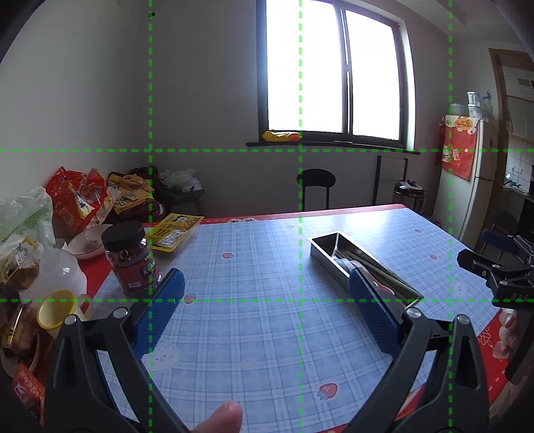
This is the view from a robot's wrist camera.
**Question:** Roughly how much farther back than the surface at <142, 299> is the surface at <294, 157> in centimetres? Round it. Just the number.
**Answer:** 130

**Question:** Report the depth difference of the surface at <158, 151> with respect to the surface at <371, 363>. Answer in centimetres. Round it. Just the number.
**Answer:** 99

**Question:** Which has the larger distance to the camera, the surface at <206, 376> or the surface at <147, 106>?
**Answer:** surface at <147, 106>

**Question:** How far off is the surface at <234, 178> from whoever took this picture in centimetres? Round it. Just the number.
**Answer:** 136

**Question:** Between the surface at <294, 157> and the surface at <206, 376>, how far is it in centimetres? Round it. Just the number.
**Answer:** 134

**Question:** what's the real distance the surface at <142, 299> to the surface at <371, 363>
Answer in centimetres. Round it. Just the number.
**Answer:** 31

